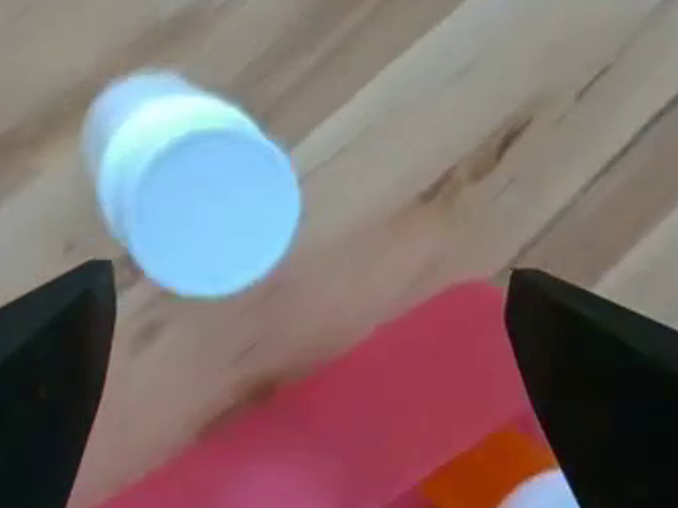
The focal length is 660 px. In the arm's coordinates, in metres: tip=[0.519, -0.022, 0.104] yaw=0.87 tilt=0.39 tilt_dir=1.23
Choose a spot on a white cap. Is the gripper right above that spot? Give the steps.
White cap: at (197, 181)
Spot straight below the gripper: (265, 256)
Offset right in the image ~ -0.014 m
Offset up in the image ~ 0.016 m
Image right, in the arm's axes = (cos(yaw), sin(yaw)) = (cos(0.87), sin(0.87)) = (0.645, 0.764)
Image up, in the arm's axes = (-sin(yaw), cos(yaw)) = (-0.764, 0.645)
Move = offset right * image right + offset up * image up = -0.014 * (0.645, 0.764) + 0.016 * (-0.764, 0.645) = (-0.021, 0.000) m
Goal = tip + move = (0.519, -0.022) + (-0.021, 0.000) = (0.498, -0.022) m
Distance to move = sqrt((-0.021)**2 + 0.000**2) = 0.021 m
Lined up (within 0.02 m)? 0.021 >= 0.02, so no
